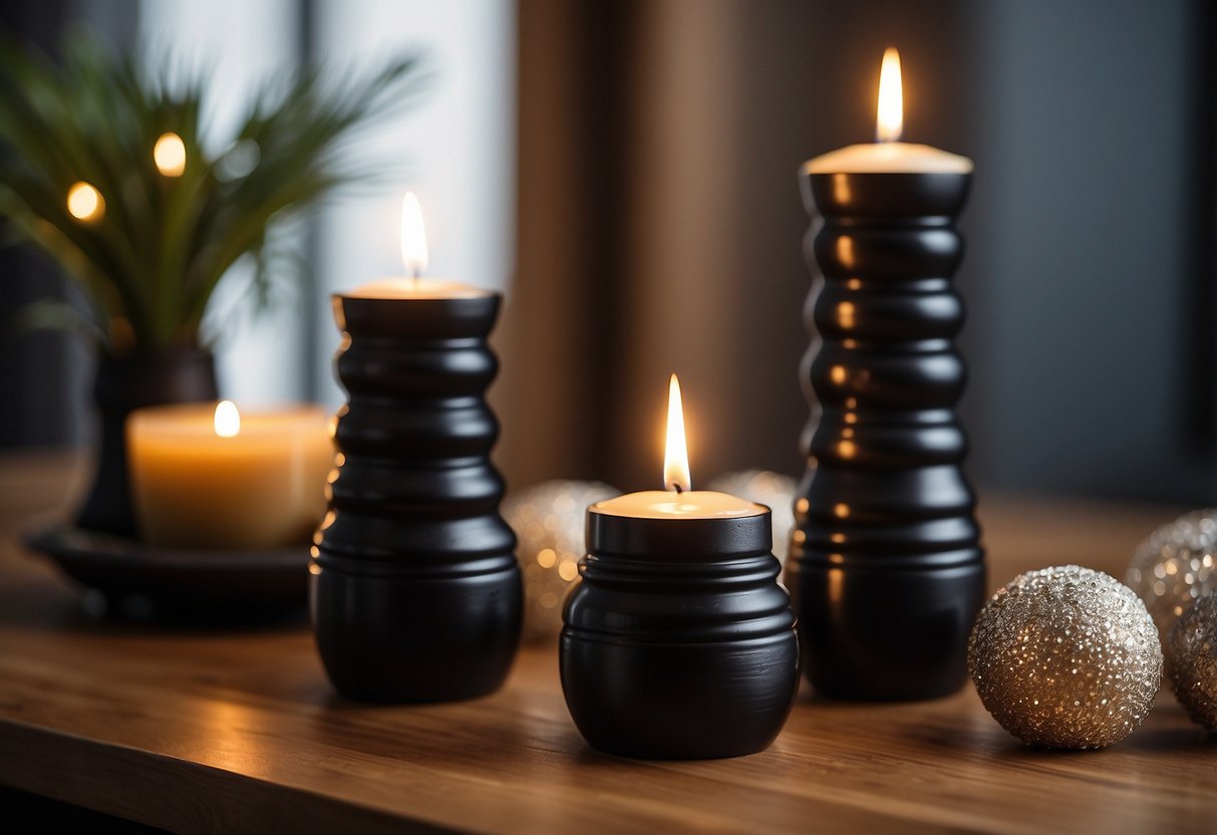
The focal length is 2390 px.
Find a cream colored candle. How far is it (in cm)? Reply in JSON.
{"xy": [229, 476], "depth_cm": 112.8}
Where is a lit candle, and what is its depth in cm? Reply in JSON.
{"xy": [884, 425], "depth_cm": 97.5}
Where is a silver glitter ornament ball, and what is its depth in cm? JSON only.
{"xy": [1065, 657], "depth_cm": 88.1}
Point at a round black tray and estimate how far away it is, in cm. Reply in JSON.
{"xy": [177, 576], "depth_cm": 110.7}
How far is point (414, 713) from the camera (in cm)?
96.0
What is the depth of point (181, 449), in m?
1.13
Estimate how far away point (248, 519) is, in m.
1.13
